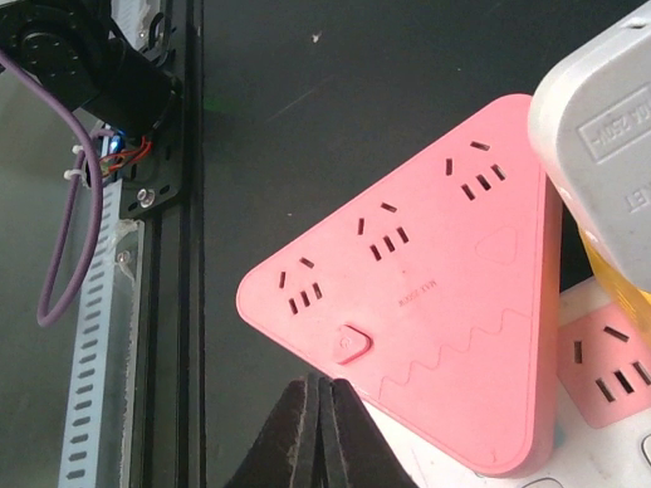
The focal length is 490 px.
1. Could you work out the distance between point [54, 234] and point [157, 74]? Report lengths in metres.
0.185
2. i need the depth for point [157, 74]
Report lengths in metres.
0.387
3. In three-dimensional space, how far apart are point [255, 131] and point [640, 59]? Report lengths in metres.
0.289
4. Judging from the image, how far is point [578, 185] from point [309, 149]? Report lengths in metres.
0.234
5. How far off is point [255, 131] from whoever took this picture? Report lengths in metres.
0.353
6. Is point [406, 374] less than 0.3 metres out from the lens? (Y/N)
Y.
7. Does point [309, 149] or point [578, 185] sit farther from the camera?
point [309, 149]
